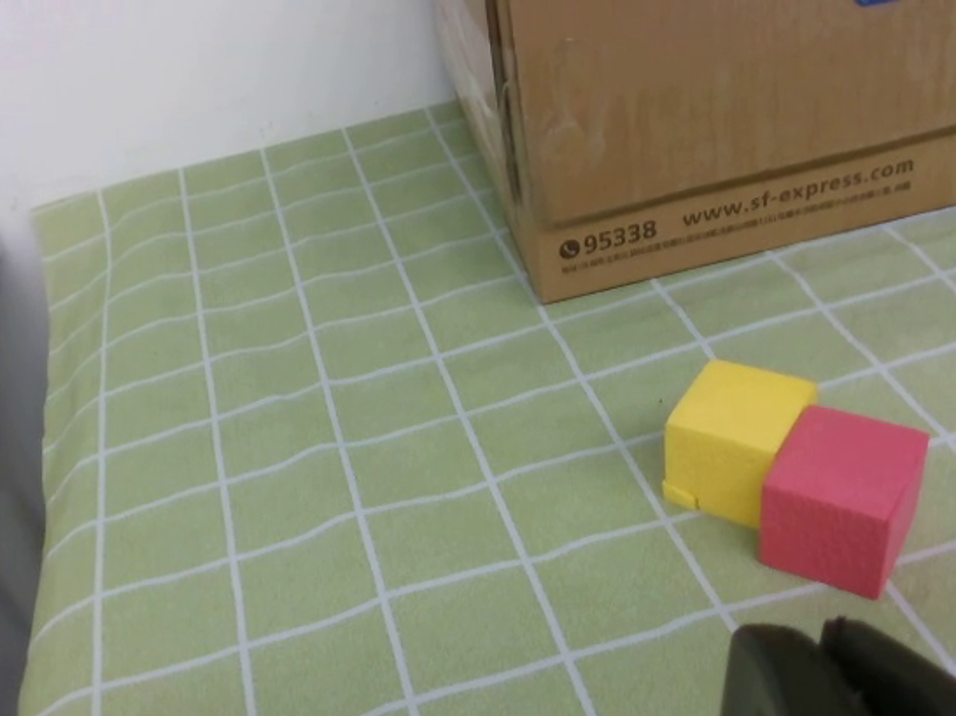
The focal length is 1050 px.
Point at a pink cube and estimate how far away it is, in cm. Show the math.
Location: (841, 491)
Edge pixels: (814, 578), (864, 418)
Size in pixels = √((864 − 814)² + (578 − 418)²) = 168 px
Real size ≈ 5.1 cm
Distance = focal length × real size / size in pixels = 1050 × 5.1 / 168 = 31.9 cm
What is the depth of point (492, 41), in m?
0.383
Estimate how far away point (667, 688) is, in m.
0.305
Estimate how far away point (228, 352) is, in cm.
47.2
